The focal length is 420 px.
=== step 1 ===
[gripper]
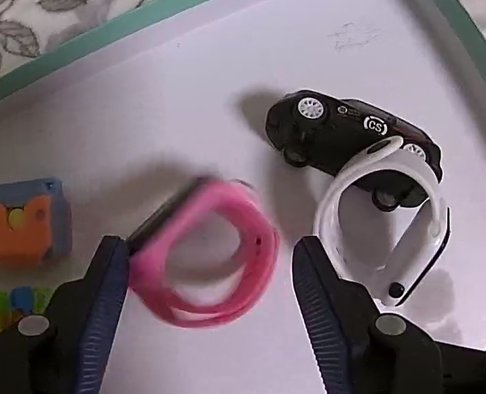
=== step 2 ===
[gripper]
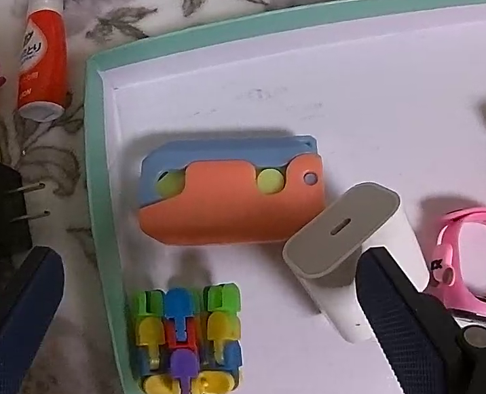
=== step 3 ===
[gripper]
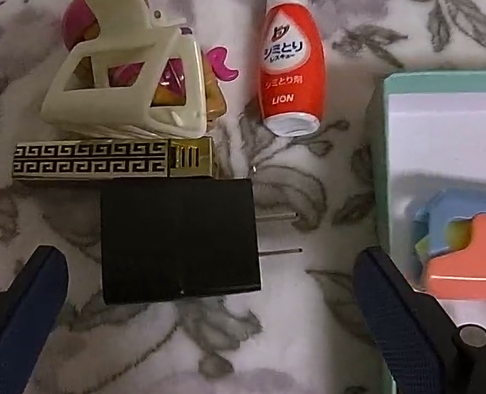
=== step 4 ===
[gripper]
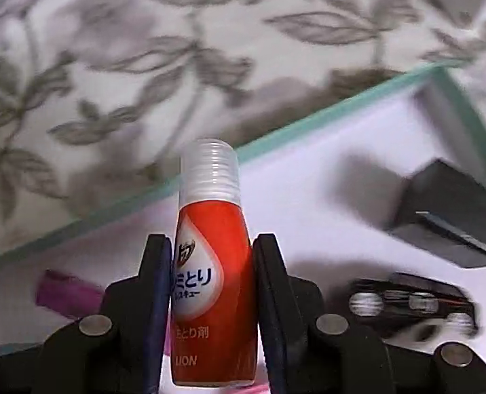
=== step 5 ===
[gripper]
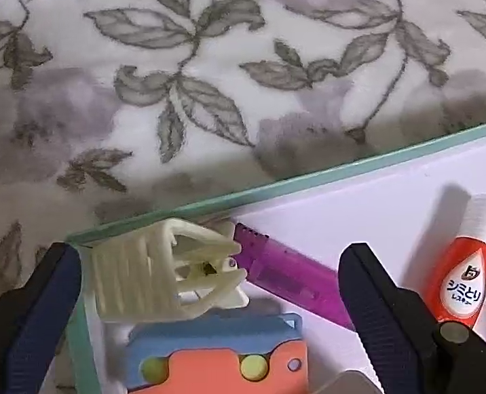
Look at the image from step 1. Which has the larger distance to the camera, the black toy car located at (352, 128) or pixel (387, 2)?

Pixel (387, 2), it's more distant.

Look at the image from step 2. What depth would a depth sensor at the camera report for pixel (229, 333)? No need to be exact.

5 inches or so.

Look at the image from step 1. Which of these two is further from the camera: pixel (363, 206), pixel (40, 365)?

Pixel (363, 206).

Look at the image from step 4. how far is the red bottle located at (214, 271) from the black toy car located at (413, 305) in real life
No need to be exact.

Around 4 inches, point to point.

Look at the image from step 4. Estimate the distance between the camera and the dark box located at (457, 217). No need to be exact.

I'd say 6 inches.

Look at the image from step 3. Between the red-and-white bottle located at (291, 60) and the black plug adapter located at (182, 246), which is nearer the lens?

The closer one is the black plug adapter.

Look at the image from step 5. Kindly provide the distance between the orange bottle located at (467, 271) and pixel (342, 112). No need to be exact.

It comes to 4 inches.

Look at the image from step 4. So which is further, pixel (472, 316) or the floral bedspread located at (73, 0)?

The floral bedspread located at (73, 0) is deeper.

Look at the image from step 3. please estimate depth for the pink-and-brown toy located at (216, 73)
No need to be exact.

Somewhere near 6 inches.

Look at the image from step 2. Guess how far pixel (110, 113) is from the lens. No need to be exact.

It's 7 inches away.

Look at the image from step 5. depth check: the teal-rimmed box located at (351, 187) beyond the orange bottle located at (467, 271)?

Yes.

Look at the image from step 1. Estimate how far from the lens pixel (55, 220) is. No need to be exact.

Roughly 7 inches from the viewpoint.

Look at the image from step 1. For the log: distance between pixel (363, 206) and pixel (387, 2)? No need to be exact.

Roughly 4 inches in a straight line.

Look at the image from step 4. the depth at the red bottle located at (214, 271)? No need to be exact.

The red bottle located at (214, 271) sits about 4 inches away.

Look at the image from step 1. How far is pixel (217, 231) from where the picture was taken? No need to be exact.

Somewhere near 7 inches.

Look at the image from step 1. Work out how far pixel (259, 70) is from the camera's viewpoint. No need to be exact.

Estimated at 8 inches.

